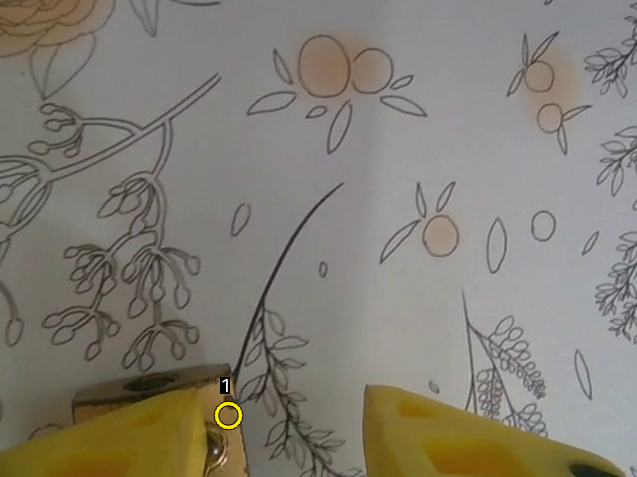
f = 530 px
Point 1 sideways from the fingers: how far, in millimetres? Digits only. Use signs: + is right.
-9
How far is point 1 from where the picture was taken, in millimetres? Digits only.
97
